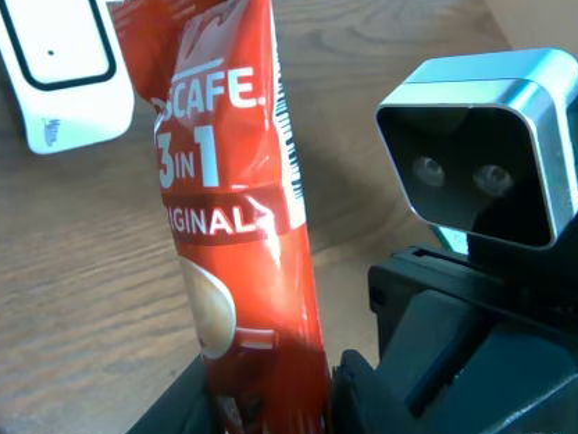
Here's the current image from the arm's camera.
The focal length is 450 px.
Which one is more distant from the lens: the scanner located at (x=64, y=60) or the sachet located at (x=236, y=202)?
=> the scanner
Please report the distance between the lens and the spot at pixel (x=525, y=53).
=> 10.1 cm
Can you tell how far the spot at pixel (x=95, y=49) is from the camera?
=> 36.1 cm
